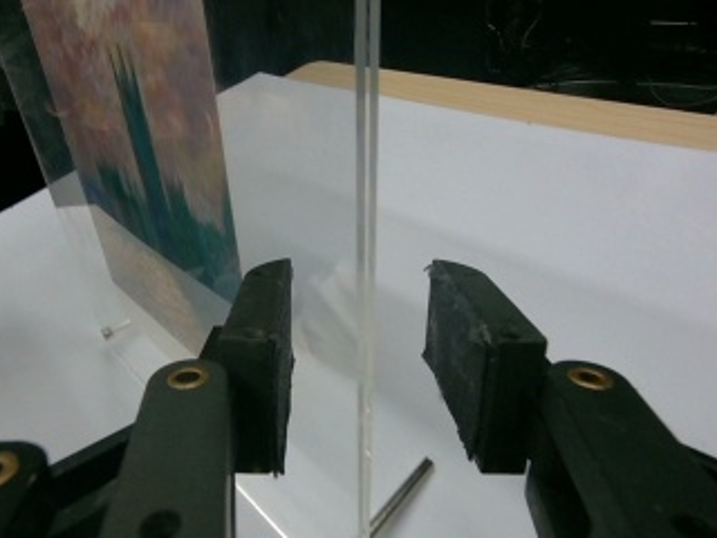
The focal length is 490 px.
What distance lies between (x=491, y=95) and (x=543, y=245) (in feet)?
0.937

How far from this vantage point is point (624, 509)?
5.1 cm

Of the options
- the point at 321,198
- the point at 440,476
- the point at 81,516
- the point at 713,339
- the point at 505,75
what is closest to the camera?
the point at 81,516

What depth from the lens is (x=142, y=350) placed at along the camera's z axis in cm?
32.4

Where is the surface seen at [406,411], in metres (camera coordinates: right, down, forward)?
(0.025, 0.076, 0.262)

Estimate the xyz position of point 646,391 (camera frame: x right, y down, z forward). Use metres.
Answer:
(0.141, 0.060, 0.250)

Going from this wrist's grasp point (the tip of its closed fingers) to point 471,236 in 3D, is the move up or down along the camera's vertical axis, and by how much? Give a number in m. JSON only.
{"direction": "up", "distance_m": 0.030}

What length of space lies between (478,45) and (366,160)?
210.5 cm

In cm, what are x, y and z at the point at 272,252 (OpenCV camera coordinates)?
(-2.2, -0.4, 12.3)

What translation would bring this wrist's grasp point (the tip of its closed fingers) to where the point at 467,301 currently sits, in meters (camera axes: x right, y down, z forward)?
(0.019, -0.001, -0.027)

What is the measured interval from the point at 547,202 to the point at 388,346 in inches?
6.81

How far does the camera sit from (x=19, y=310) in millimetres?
382

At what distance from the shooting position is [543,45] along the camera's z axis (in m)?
1.970

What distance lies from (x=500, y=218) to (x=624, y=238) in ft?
0.263

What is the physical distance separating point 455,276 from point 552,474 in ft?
0.122

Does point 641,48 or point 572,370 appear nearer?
point 572,370

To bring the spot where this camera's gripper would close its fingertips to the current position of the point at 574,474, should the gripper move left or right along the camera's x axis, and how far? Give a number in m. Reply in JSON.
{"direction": "right", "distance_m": 0.026}

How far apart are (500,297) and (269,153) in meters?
0.062

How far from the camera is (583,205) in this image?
1.194 feet

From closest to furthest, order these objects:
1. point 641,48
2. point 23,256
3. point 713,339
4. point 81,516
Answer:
1. point 81,516
2. point 713,339
3. point 23,256
4. point 641,48

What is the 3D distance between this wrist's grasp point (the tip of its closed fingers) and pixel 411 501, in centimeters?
15.4

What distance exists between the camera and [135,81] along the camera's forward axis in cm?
15.6

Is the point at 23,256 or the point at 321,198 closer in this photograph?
the point at 321,198

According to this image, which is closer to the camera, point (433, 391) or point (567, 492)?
point (567, 492)

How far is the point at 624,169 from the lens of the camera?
38.5cm

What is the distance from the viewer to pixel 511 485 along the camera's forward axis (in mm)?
226

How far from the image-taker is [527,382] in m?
0.076
